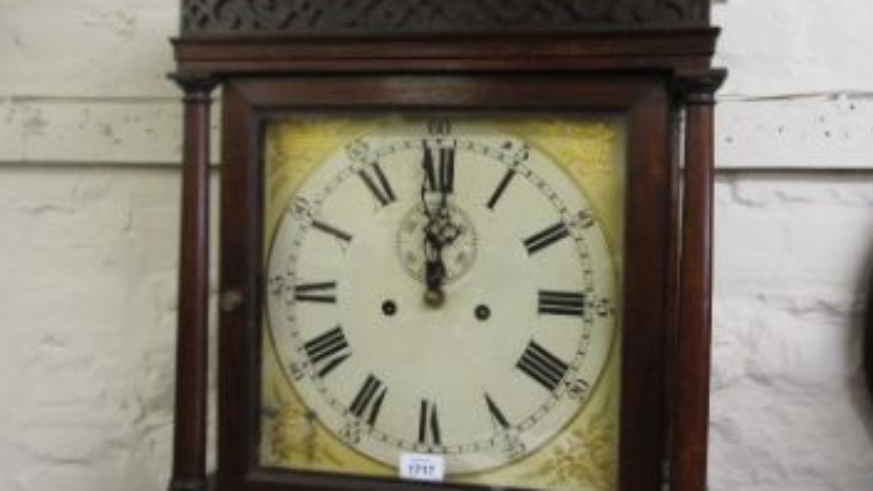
<question>For my lab report, what is the width of the clock dial located at <442, 293>? In millimetres, please. Roughly is fine. Just the number.</question>
<answer>326</answer>
<question>Let me know the depth of the wooden column located at <695, 318>. In millimetres, please. Roughly is fine. Just the number.</question>
<answer>1140</answer>
<question>What distance separates the carved molding located at <445, 3> from the camera? In millimetres, please. Roughly is fine. Just the number.</question>
<answer>1172</answer>
